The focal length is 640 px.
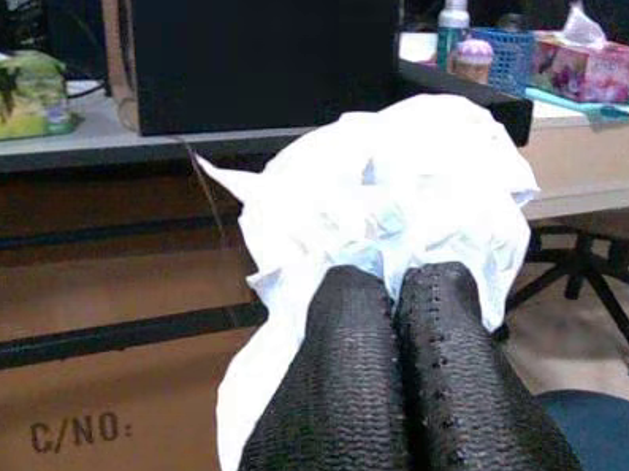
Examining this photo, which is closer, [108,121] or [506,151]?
[506,151]

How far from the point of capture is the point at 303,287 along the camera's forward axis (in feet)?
0.37

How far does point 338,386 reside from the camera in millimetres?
65

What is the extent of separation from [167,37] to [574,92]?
54.9 cm

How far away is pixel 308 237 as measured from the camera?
116 millimetres

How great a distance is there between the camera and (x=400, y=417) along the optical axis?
6.3 centimetres

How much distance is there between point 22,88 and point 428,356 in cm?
57.5

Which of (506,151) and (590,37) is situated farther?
(590,37)

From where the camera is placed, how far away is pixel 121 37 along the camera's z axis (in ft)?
2.22

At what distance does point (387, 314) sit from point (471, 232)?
1.40 inches

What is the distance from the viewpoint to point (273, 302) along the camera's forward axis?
0.400 ft

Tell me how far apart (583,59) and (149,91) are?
559mm

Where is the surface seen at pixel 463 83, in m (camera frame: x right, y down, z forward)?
(0.159, -0.161, 0.677)

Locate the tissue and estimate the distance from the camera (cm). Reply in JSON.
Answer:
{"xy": [379, 210], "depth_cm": 11.0}

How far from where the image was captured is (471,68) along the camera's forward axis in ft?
2.54

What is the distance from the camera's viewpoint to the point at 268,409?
0.07 m

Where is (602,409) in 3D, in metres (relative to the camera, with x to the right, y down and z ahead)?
(0.387, 0.234, 0.839)
